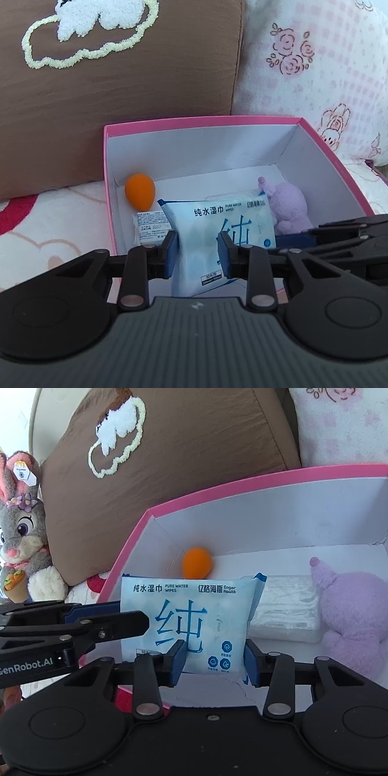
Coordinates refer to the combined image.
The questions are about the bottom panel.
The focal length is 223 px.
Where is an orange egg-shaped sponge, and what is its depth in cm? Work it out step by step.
Pixel: (197, 563)
Opposite edges: (181, 563), (212, 563)
Span in pixels = 212 - 181 = 31 px
Physical span ≈ 4.2 cm
Distance from the camera = focal length * physical span / span in pixels = 223 * 4.2 / 31 = 30.2 cm
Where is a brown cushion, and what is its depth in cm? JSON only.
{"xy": [185, 447], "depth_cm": 19.8}
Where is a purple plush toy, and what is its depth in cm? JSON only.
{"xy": [358, 621], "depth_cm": 14.7}
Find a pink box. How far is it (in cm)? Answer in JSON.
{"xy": [274, 477], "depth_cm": 18.1}
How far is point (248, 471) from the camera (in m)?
0.206
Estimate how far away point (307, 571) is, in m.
0.235
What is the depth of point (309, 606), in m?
0.192
